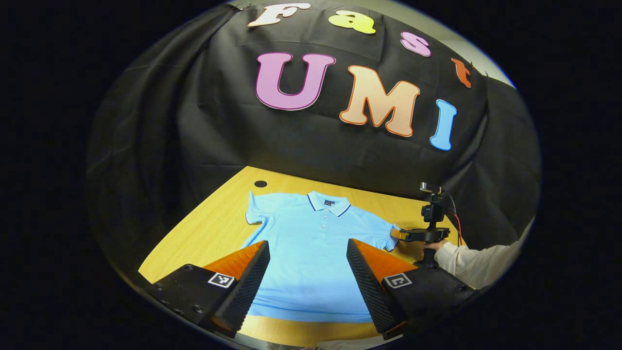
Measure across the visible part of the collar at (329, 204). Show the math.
Physical size ≈ 14.4 cm
Endpoints: (309, 200), (348, 208)
Size in the image = √((348 − 309)² + (208 − 200)²) = 40 px
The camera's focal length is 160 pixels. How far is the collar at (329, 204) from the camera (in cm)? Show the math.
Distance from the camera = focal length × physical size / size in the image = 160 × 14.4 / 40 = 57.6 cm
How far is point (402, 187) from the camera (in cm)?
65.4
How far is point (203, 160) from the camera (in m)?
0.645
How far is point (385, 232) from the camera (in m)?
0.443
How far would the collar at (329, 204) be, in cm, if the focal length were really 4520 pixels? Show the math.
Distance from the camera = focal length × physical size / size in the image = 4520 × 14.4 / 40 = 1627.2 cm
